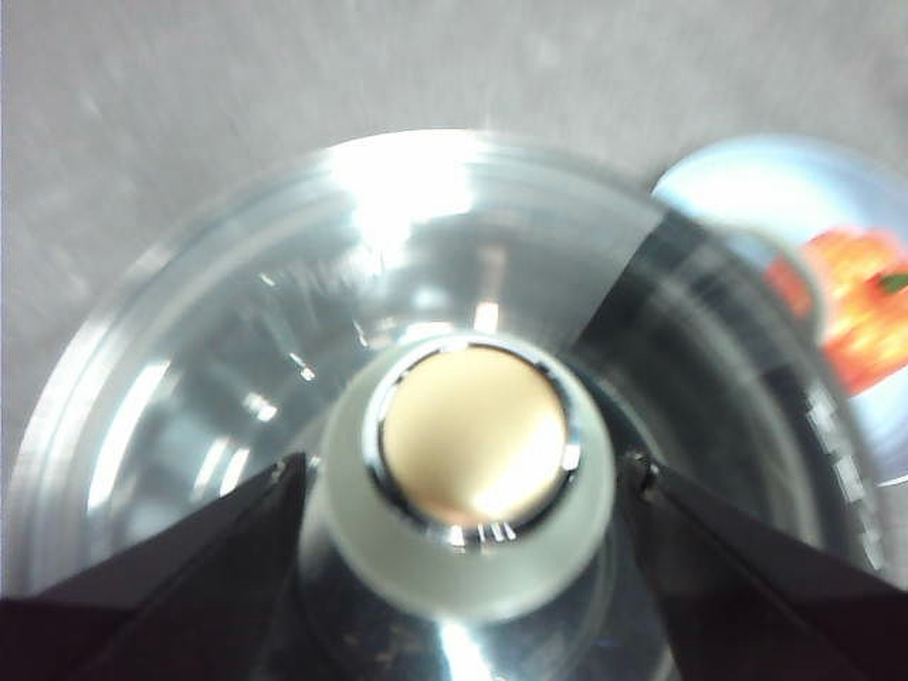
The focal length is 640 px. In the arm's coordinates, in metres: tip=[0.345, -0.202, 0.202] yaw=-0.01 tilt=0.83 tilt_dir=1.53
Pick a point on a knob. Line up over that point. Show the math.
Knob: pixel (475, 454)
Spot straight below the gripper: (464, 471)
Gap right in the image ~ 0.003 m
Gap up in the image ~ 0.003 m
Image right, in the arm's axes = (cos(yaw), sin(yaw)) = (cos(-0.01), sin(-0.01)) = (1.000, -0.010)
Image up, in the arm's axes = (-sin(yaw), cos(yaw)) = (0.010, 1.000)
Move = gap right * image right + gap up * image up = 0.003 * (1.000, -0.010) + 0.003 * (0.010, 1.000) = (0.003, 0.003) m
New position = tip + move = (0.345, -0.202) + (0.003, 0.003) = (0.348, -0.199) m
Length of the move = sqrt(0.003**2 + 0.003**2) = 0.004 m
Lined up before the move (within 0.02 m)? 0.004 < 0.02, so yes
